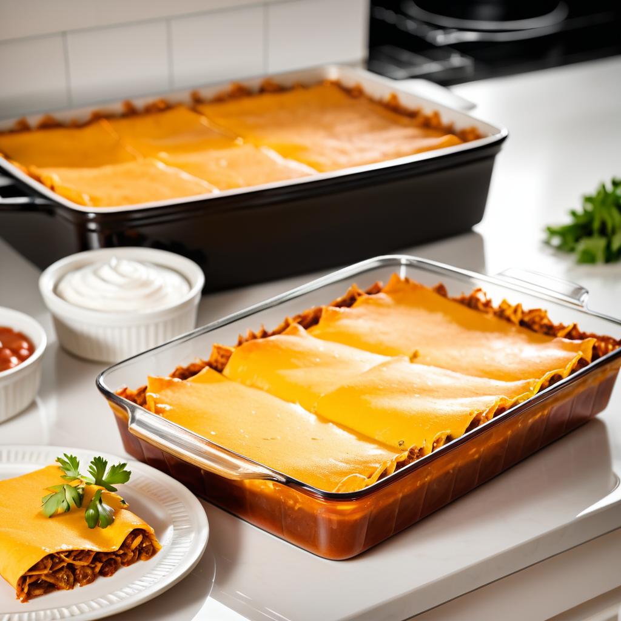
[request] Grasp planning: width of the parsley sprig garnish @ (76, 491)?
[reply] Approx. 1.9 inches
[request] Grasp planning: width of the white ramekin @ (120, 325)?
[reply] Approx. 3.7 inches
